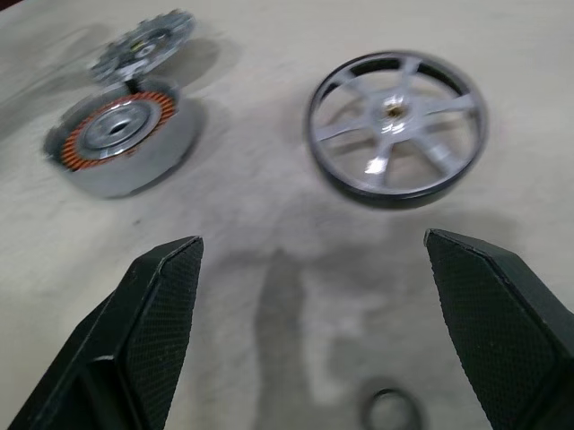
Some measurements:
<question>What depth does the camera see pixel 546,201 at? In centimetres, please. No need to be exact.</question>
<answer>14 cm.</answer>
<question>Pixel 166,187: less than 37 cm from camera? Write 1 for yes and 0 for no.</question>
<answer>1</answer>
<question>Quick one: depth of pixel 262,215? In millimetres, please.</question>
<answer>175 mm.</answer>
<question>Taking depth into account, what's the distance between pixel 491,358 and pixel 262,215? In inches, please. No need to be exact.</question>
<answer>5 in.</answer>
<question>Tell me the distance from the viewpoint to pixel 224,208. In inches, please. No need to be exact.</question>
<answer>7 in.</answer>
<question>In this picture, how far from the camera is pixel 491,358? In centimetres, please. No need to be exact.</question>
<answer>7 cm.</answer>
